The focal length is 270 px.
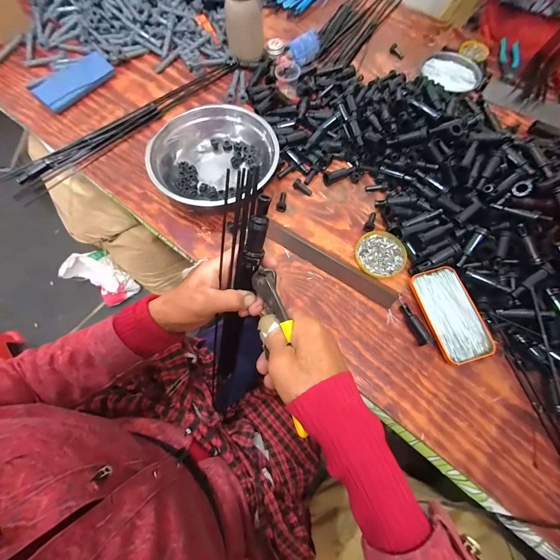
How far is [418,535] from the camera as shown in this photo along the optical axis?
16.8 cm

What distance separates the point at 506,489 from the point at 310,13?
1083 mm

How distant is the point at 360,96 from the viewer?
0.570 m

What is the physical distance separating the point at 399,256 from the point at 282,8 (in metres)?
0.756

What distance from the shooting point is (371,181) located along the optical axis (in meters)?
0.524

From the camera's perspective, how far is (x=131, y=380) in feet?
1.463

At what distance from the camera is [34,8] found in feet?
2.207

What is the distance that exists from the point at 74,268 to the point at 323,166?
114.7 cm

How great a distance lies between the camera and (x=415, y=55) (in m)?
0.674

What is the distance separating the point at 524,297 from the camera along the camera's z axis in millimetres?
404

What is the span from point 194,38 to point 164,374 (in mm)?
755

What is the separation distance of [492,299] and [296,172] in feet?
1.296

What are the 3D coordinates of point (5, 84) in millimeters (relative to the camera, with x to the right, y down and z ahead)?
(-608, -433, 600)

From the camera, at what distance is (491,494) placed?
349mm

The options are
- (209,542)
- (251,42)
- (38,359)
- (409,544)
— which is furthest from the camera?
(251,42)

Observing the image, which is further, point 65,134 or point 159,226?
point 65,134

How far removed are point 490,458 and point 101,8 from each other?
1.162 meters

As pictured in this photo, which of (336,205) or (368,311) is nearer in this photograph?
(368,311)

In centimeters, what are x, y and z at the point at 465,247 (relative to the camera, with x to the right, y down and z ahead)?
(29.5, -5.2, 43.0)

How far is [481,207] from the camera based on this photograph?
17.61 inches

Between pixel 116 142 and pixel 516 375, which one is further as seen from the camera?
pixel 116 142

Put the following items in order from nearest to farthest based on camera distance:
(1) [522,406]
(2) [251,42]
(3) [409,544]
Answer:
(3) [409,544] < (1) [522,406] < (2) [251,42]

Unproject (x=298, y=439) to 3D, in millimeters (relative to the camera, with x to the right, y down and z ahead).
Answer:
(33, 284, 484)
